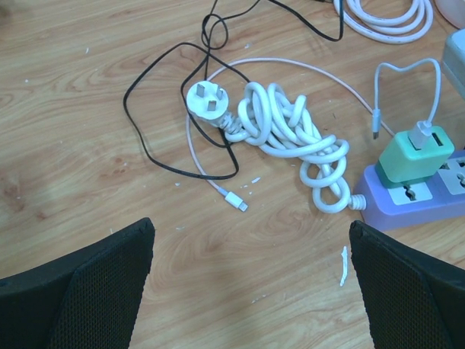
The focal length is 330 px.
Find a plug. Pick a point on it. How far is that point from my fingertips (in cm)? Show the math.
Where the fingertips would meet: at (250, 227), depth ≈ 14.9 cm
Plug: at (206, 98), depth ≈ 27.2 cm
Ahead = object depth - fingertip depth = 27.2 - 14.9 = 12.3 cm
Right of the fingertips ≈ -3.7 cm
Down from the fingertips ≈ -9.1 cm
Straight-line distance = √(ahead² + right² + down²) = √(12.3² + (-3.7)² + (-9.1)²) = 15.7 cm
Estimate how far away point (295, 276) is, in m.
0.274
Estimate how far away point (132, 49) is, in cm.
33.7
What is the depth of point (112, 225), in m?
0.277
